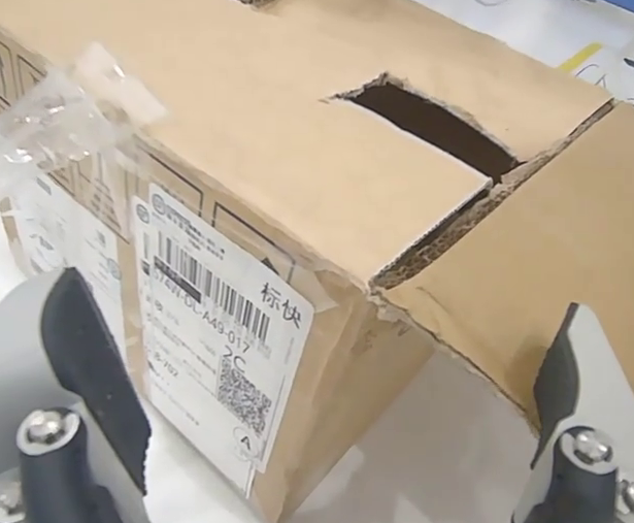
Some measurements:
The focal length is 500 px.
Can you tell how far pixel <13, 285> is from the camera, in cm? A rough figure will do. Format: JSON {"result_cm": 30}
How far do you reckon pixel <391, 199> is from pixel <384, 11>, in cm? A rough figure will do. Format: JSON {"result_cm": 25}
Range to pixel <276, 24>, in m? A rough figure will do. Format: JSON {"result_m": 0.24}
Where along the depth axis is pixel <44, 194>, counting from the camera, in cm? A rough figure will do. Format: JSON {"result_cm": 23}
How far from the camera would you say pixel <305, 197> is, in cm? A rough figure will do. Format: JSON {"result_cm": 15}
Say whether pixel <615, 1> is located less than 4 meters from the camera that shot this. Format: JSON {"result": false}
